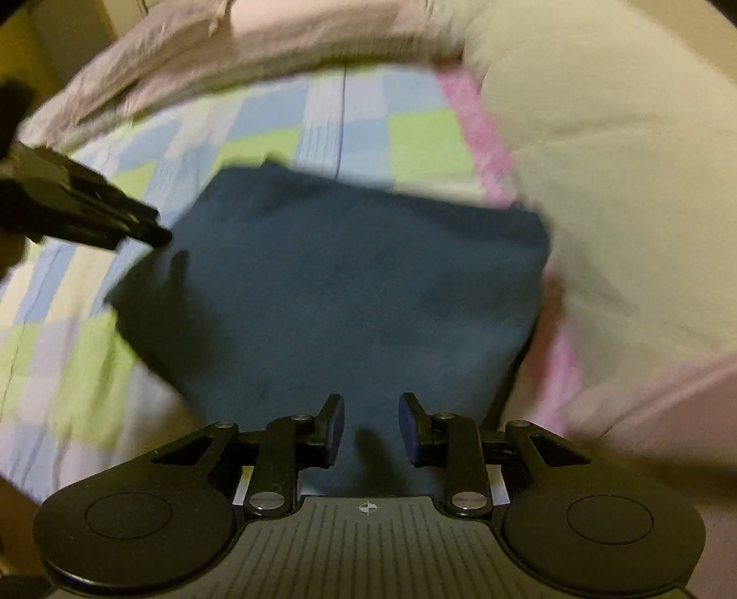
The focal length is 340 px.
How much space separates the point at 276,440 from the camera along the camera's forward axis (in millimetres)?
82

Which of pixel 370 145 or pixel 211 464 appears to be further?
pixel 370 145

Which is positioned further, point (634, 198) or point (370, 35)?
point (370, 35)

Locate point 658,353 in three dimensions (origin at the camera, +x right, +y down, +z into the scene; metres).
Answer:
(0.191, 0.021, 0.162)

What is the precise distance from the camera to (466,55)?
1.521 feet

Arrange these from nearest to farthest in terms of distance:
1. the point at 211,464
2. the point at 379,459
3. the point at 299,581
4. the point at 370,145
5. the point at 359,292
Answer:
the point at 299,581
the point at 211,464
the point at 379,459
the point at 359,292
the point at 370,145

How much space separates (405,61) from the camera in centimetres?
52.5

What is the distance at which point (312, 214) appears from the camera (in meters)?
0.276

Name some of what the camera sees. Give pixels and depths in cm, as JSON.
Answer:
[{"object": "pink border strip", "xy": [479, 134], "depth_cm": 41.9}, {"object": "thick cream quilt", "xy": [622, 161], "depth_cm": 19.4}]

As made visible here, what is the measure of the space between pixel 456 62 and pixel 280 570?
73.6 centimetres

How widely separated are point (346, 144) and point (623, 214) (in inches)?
14.41

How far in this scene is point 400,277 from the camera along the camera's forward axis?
0.793 ft

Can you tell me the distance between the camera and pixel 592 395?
19.4 cm

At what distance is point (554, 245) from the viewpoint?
27.6 centimetres

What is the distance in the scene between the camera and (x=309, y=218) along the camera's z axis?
27.5 cm

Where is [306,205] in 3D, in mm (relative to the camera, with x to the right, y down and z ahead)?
(-49, -99, 281)

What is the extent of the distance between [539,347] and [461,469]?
9.89 inches

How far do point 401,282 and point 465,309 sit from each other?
0.159ft
